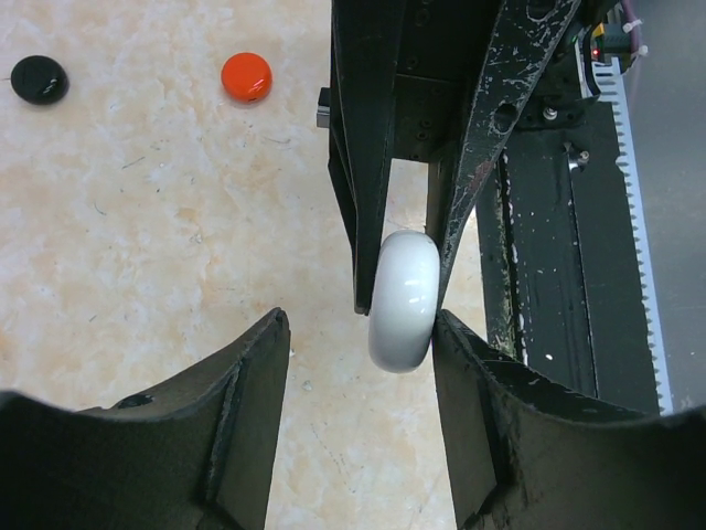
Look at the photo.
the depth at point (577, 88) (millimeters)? 422 mm.
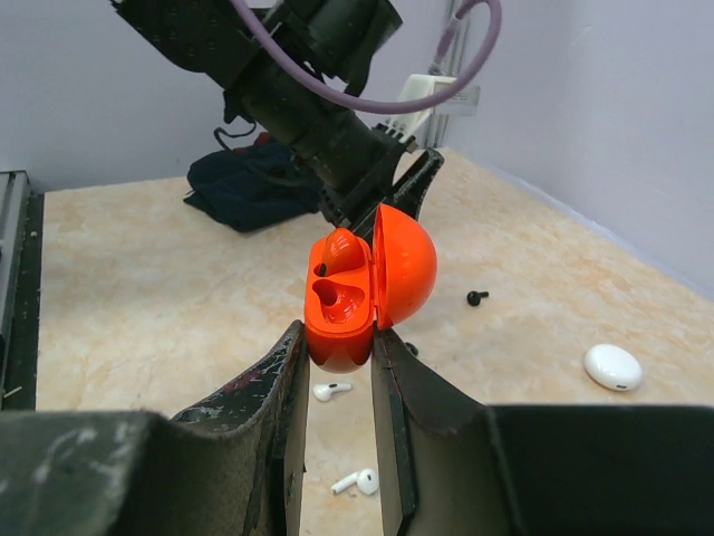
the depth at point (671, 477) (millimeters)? 31 mm.
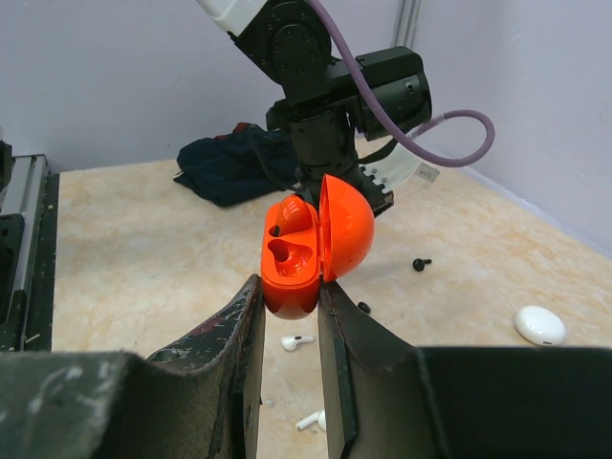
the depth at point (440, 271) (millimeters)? 485 mm.
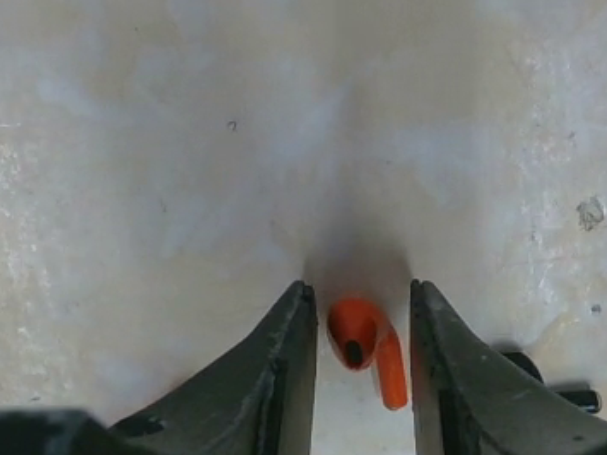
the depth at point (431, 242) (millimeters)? 150 mm.
